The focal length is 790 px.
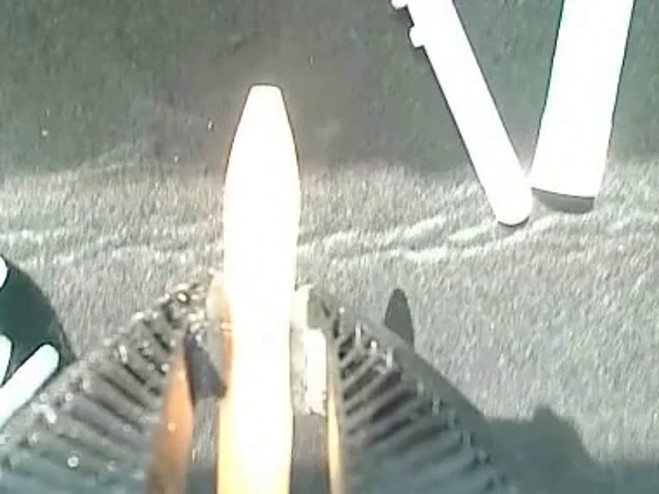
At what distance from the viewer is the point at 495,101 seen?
0.246 m

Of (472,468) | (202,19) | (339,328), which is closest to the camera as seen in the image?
(472,468)

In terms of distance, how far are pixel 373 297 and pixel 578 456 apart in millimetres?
87

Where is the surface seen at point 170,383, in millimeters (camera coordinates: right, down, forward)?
(-22, 19, 111)

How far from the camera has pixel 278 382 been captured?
5.63 inches

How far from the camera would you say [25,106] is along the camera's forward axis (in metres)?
0.237

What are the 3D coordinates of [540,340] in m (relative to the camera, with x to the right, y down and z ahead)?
(0.068, 0.030, 0.264)

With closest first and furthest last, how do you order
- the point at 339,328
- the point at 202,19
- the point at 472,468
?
the point at 472,468
the point at 339,328
the point at 202,19

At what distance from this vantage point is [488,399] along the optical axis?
0.267m

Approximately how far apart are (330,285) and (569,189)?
0.081 m

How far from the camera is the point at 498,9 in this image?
241 mm

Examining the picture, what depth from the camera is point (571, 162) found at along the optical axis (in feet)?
0.826

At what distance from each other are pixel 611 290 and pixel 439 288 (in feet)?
0.180

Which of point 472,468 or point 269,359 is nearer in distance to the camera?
point 472,468

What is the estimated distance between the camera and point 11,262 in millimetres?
247

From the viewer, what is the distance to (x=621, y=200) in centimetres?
25.6

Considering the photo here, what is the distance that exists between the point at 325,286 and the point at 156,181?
64mm

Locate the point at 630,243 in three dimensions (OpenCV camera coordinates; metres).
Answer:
(0.096, -0.001, 0.259)

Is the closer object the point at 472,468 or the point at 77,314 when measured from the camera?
the point at 472,468

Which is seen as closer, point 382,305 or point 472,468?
point 472,468

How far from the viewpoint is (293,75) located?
24.1 centimetres

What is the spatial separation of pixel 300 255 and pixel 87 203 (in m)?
0.070

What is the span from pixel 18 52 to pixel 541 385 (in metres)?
0.198
